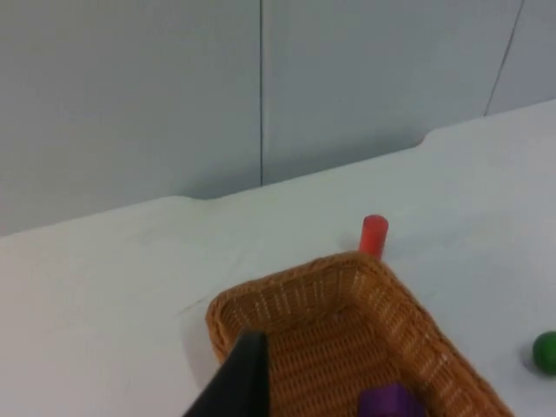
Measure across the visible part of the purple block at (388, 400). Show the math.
True size: about 5.3 cm
Opposite edges: (359, 400), (416, 400)
Apparent size = 416 - 359 = 57 px
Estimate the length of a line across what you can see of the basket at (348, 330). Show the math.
True size: about 14.6 cm
Opposite edges: (359, 253), (359, 393)
Apparent size = 393 - 253 = 140 px
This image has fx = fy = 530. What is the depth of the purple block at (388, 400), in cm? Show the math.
Distance from the camera = focal length * true size / apparent size = 530 * 5.3 / 57 = 49.3 cm
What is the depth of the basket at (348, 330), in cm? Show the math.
Distance from the camera = focal length * true size / apparent size = 530 * 14.6 / 140 = 55.3 cm
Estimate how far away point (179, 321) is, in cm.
59.0
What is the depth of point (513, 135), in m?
0.888
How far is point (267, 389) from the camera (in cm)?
14.4
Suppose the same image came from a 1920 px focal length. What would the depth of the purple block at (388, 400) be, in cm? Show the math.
Distance from the camera = focal length * true size / apparent size = 1920 * 5.3 / 57 = 178.5 cm
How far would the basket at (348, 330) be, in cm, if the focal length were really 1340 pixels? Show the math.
Distance from the camera = focal length * true size / apparent size = 1340 * 14.6 / 140 = 139.7 cm
